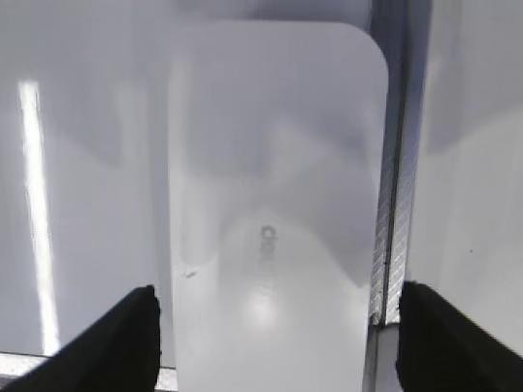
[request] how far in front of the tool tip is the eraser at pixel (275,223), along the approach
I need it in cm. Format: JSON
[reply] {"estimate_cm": 3.6}
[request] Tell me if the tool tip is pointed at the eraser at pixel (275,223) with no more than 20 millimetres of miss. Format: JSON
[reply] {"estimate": true}
